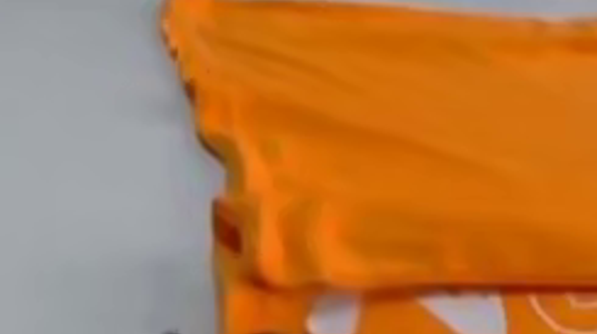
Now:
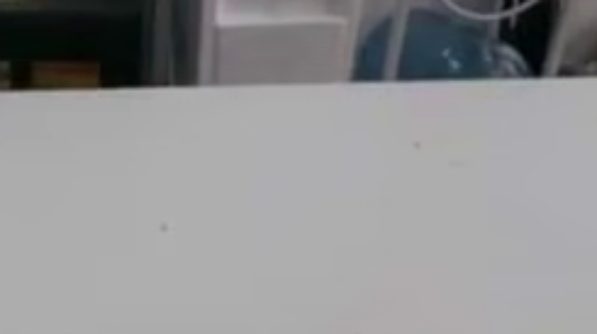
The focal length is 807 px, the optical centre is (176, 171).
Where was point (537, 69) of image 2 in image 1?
hidden
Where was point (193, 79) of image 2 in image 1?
hidden
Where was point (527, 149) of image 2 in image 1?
out of view
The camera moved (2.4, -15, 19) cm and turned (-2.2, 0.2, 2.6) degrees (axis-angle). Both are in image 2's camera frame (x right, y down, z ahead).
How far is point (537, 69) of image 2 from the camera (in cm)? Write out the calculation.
Same point in image 1: hidden, so can't triangulate
Depth ≈ 166.5 cm
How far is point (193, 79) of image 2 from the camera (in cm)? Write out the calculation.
Same point in image 1: hidden, so can't triangulate
Depth ≈ 145.5 cm
